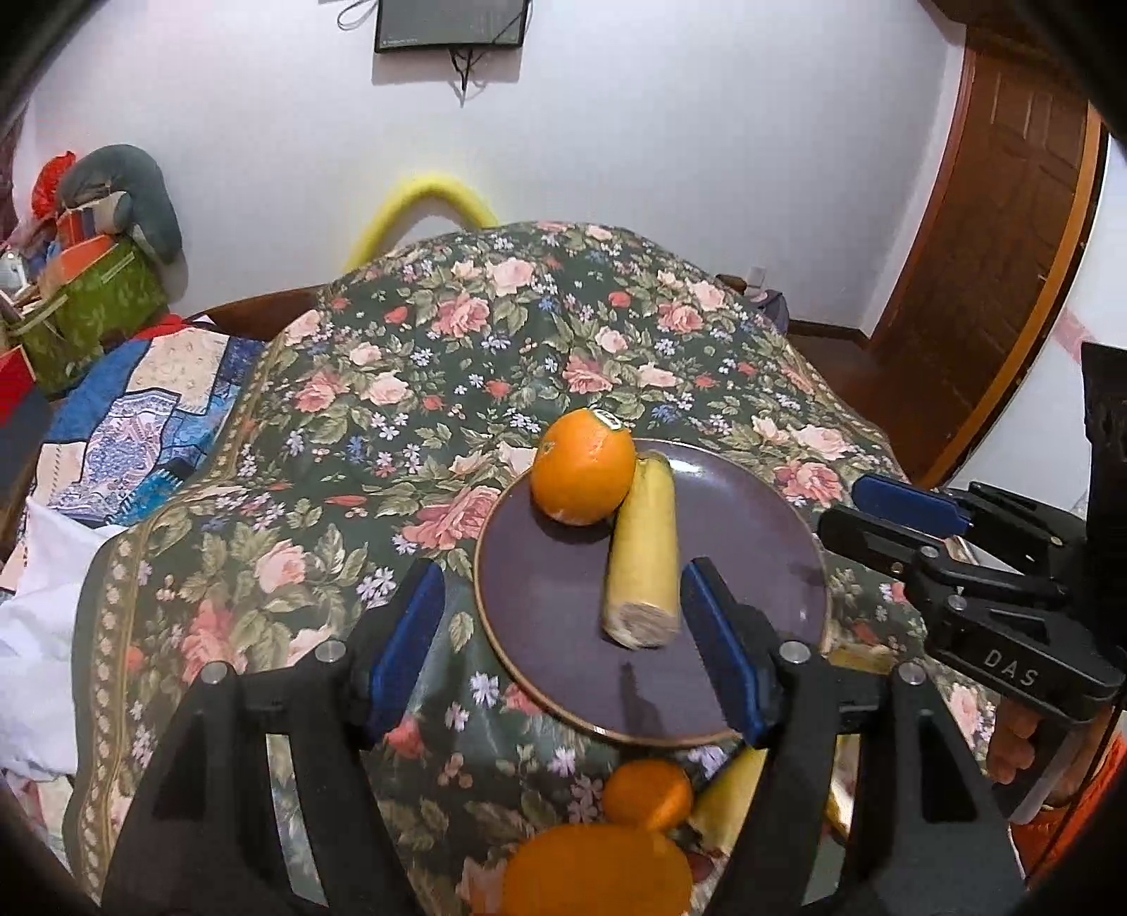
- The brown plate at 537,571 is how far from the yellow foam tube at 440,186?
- Looks like 123.3 centimetres.
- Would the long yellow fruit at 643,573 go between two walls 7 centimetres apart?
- yep
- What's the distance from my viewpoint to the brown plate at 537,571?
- Looks like 21.5 centimetres.
